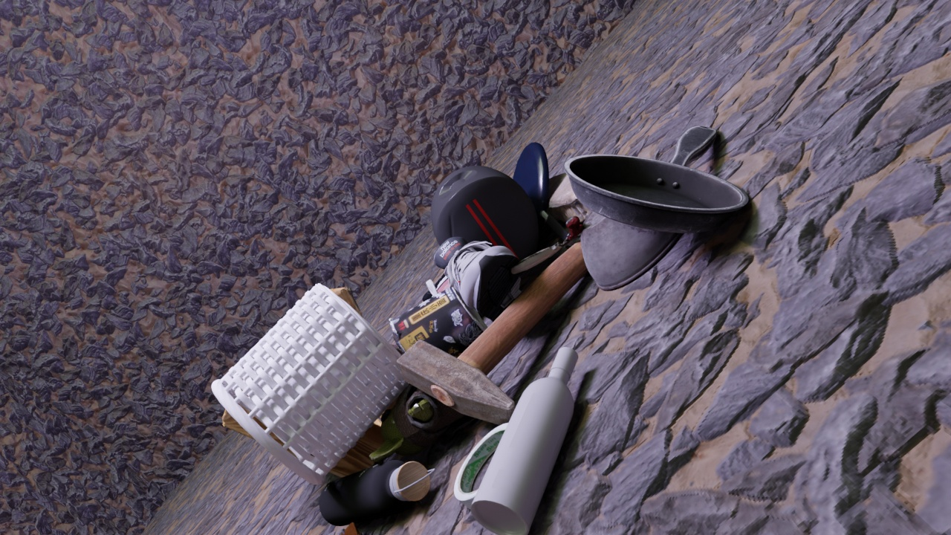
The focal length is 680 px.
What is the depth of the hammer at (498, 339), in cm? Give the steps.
Edge pixels: (403, 378), (585, 265)
Physical size parallel to the image plane ≈ 26.2 cm
Size in the image = sqrt((585 - 403)^2 + (378 - 265)^2) = 214 px
Distance from the camera = focal length * physical size / size in the image = 680 * 26.2 / 214 = 83.3 cm
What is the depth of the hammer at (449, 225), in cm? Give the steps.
Edge pixels: (489, 168), (437, 291)
Physical size parallel to the image plane ≈ 27.7 cm
Size in the image = sqrt((489 - 437)^2 + (291 - 168)^2) = 134 px
Distance from the camera = focal length * physical size / size in the image = 680 * 27.7 / 134 = 140.6 cm
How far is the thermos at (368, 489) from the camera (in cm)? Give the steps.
Edge pixels: (321, 513), (432, 470)
Physical size parallel to the image plane ≈ 14.5 cm
Size in the image = sqrt((432 - 321)^2 + (513 - 470)^2) = 119 px
Distance from the camera = focal length * physical size / size in the image = 680 * 14.5 / 119 = 82.9 cm
